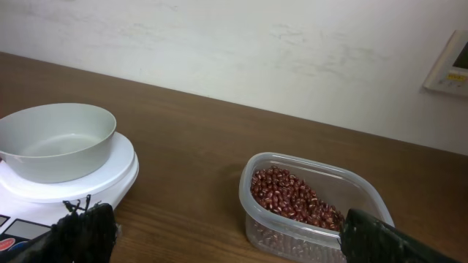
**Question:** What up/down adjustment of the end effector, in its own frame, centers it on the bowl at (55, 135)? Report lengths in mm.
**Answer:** The TCP, moving up or down in the end effector's frame to center on the bowl at (55, 135), needs to go 65 millimeters down.

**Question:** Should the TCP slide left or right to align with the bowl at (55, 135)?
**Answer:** Easy: left.

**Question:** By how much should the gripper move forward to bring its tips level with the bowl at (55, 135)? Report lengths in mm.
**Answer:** Looks like 211 millimeters.

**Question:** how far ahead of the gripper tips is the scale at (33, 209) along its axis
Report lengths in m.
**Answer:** The scale at (33, 209) is 0.115 meters ahead.

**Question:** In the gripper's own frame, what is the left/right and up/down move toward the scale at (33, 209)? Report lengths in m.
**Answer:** The gripper should go 0.207 meters to the left and 0.105 meters down.

